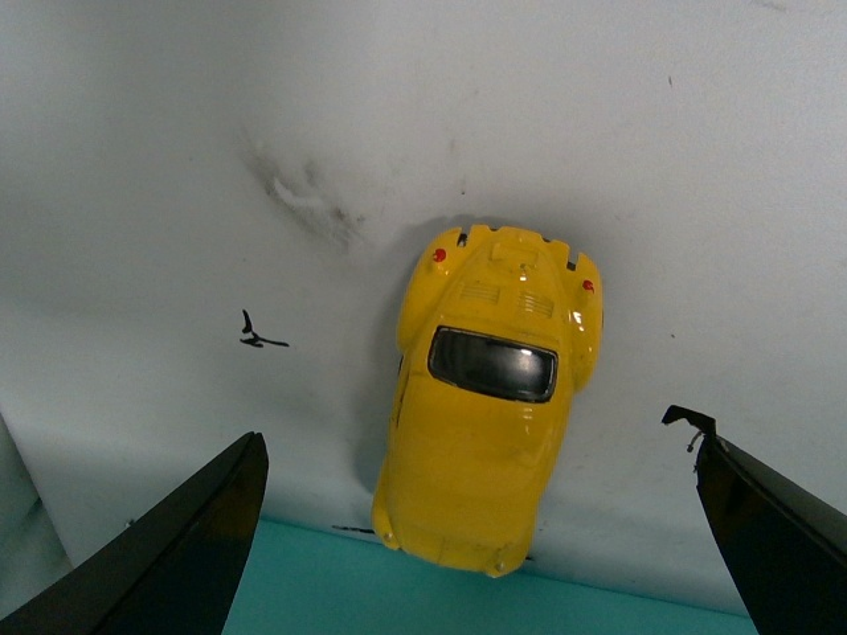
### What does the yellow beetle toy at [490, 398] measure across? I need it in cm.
Best guess: 3.8cm.

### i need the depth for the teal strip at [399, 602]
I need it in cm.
The depth is 16.8cm.

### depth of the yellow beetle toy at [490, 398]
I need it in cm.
Roughly 10.7cm from the viewpoint.

